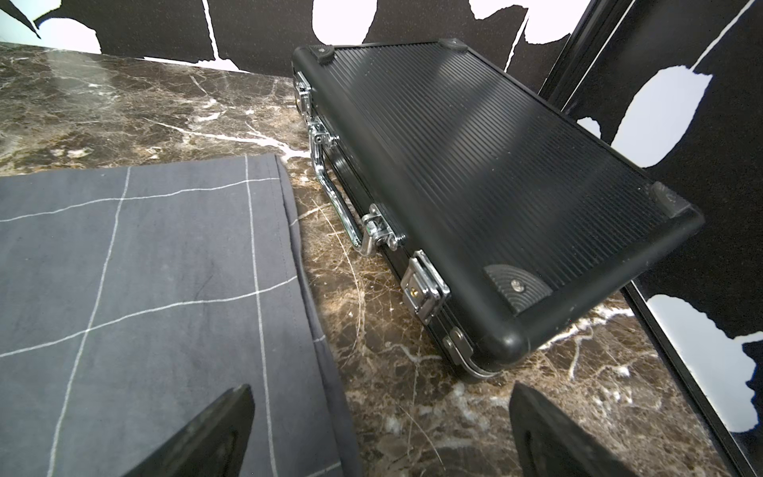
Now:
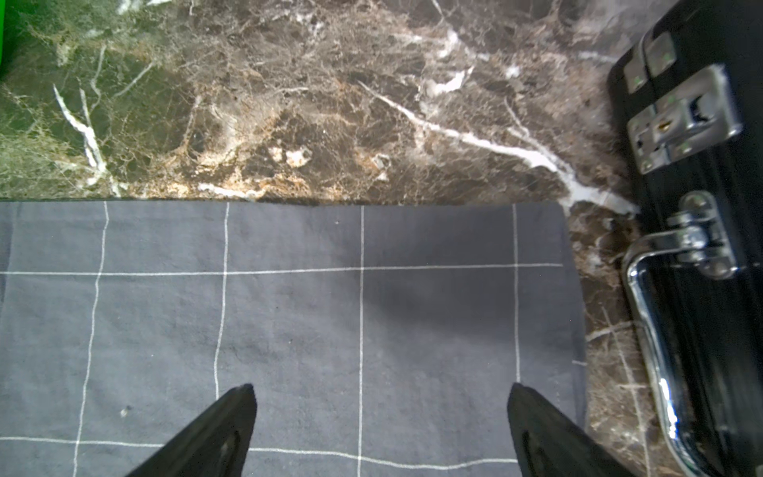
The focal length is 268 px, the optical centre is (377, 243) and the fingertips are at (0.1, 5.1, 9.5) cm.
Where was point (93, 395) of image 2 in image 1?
out of view
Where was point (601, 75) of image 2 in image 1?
[298, 112]
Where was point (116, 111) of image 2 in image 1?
out of view
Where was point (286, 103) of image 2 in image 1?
[76, 128]
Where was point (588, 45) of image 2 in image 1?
[291, 103]
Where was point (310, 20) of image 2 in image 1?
[110, 94]
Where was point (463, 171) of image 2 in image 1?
[217, 150]
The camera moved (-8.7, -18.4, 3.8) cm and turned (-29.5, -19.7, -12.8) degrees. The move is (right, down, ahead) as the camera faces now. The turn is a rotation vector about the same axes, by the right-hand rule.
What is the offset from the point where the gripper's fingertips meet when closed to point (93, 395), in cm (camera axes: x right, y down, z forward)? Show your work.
In image 1: out of view, so can't triangulate
Estimated depth ≈ 17.4 cm
Right of the camera ≈ -18.6 cm
Down from the camera ≈ 9.2 cm
From the fingertips = (right, down, depth) - fingertips = (-18.6, 9.2, 17.4) - (0.1, 5.1, 9.5) = (-18.7, 4.1, 7.9) cm
Would the fingertips close on that exact spot? no
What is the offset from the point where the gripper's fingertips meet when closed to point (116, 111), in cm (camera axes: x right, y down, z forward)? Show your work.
In image 1: out of view, so can't triangulate
Estimated depth ≈ 20.0 cm
Right of the camera ≈ -19.6 cm
Down from the camera ≈ -9.2 cm
From the fingertips = (right, down, depth) - fingertips = (-19.6, -9.2, 20.0) - (0.1, 5.1, 9.5) = (-19.7, -14.3, 10.5) cm
Would the fingertips close on that exact spot? no
